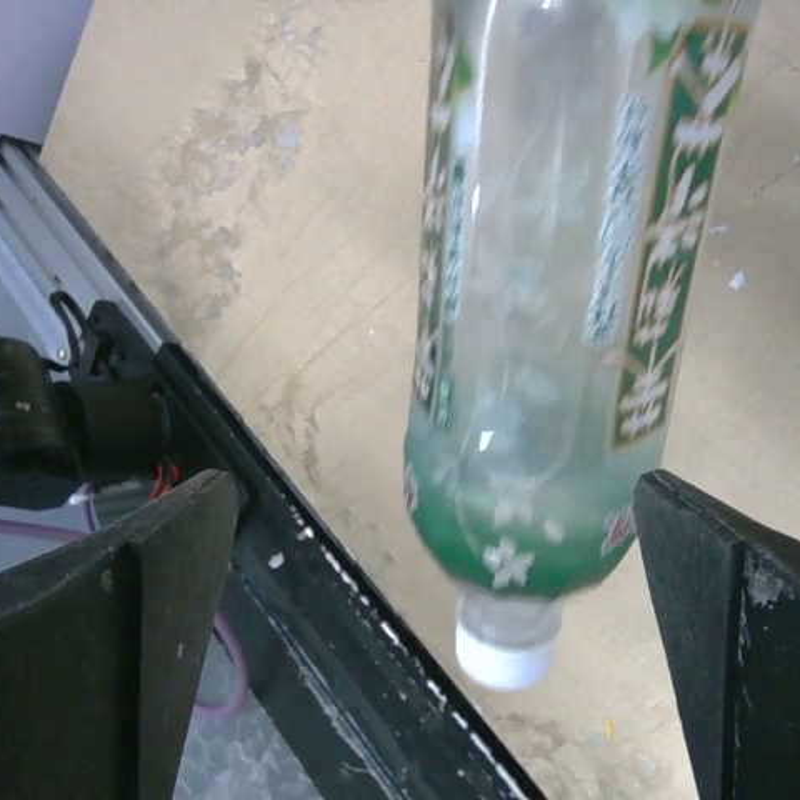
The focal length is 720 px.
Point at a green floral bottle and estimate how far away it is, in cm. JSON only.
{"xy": [582, 87], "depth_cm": 13.1}
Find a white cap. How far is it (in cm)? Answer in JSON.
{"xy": [504, 667], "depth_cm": 19.4}
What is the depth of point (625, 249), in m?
0.144
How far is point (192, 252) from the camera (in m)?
0.458
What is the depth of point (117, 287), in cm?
50.1
